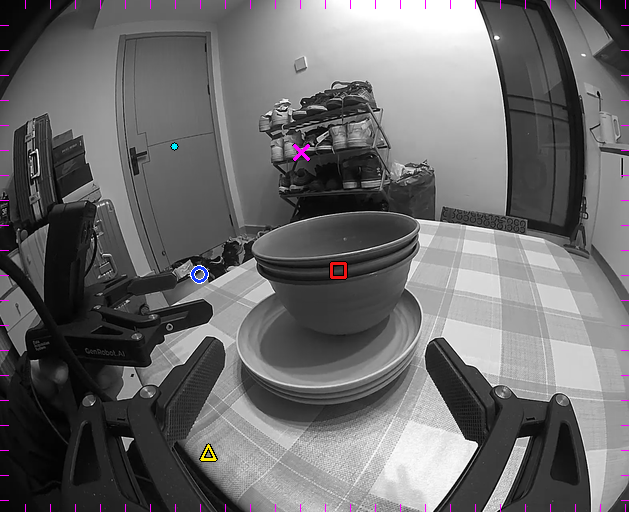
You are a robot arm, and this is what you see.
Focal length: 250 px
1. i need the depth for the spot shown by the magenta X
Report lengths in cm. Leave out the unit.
119.3
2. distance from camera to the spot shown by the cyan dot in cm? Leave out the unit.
162.0
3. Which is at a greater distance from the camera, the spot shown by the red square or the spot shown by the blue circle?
spot shown by the blue circle
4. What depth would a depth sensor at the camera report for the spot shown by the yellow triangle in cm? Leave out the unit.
14.7
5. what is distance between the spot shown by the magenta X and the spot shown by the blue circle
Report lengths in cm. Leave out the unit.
77.5
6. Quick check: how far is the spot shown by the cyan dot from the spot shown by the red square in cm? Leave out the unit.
207.6
